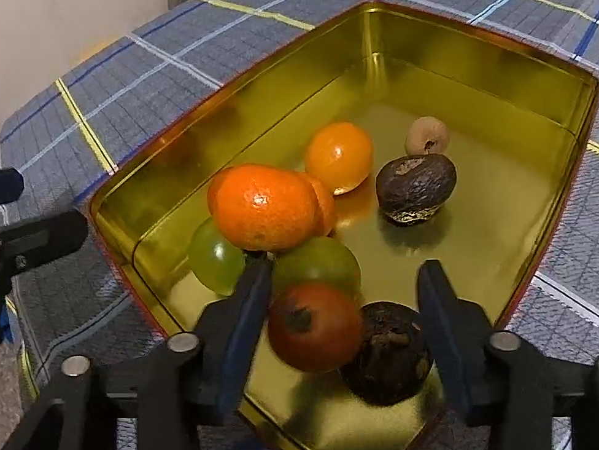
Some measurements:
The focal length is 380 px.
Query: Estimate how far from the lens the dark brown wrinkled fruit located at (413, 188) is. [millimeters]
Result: Approximately 165 mm.
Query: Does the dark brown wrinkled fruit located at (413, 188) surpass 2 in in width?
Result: Nope.
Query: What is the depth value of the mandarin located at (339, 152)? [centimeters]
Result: That's 18.3 cm.
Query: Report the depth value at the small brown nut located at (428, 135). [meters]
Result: The small brown nut located at (428, 135) sits about 0.195 m away.
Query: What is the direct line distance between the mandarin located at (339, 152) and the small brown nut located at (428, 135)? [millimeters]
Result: That's roughly 49 mm.
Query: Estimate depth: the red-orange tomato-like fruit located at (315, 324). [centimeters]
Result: The red-orange tomato-like fruit located at (315, 324) sits about 10.6 cm away.
